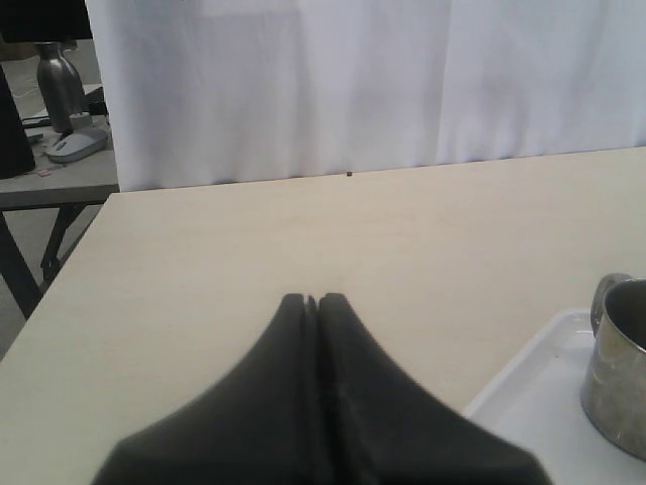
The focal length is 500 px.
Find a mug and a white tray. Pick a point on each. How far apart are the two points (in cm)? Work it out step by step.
Mug: at (613, 393), depth ≈ 31.9 cm
White tray: at (530, 406), depth ≈ 36.5 cm
Gap in the image plane ≈ 4.2 cm
Depth gap = 36.5 - 31.9 = 4.6 cm
Total distance = sqrt(gap in the image plane^2 + depth gap^2) = sqrt(4.2^2 + 4.6^2) = 6.2 cm
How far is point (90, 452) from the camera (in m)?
0.36
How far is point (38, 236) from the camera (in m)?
1.68
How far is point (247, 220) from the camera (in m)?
0.64
